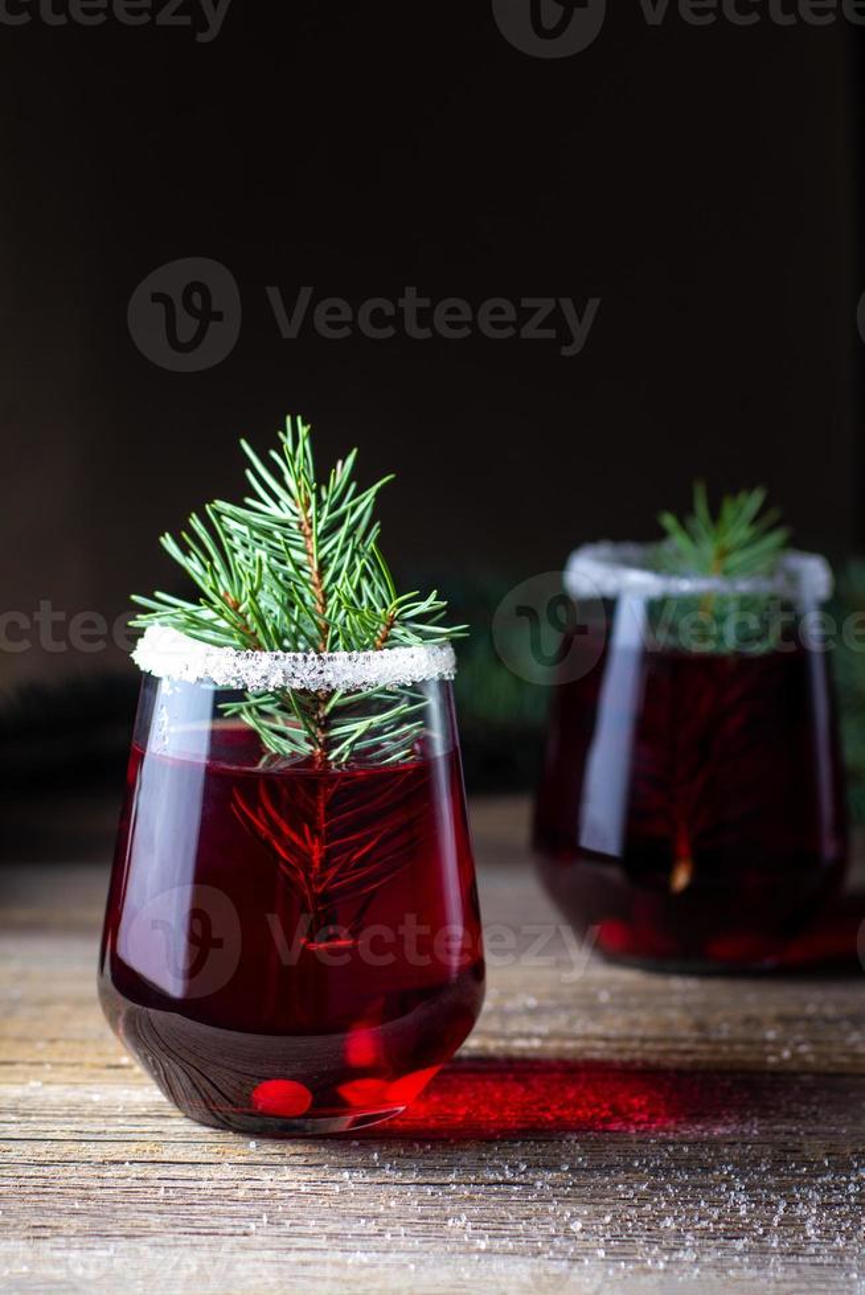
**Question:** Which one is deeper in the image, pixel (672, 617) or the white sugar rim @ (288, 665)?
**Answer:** Pixel (672, 617).

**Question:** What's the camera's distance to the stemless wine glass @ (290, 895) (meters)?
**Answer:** The camera is 0.527 meters from the stemless wine glass @ (290, 895).

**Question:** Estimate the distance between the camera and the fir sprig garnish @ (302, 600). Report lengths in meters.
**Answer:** About 0.547 meters from the camera.

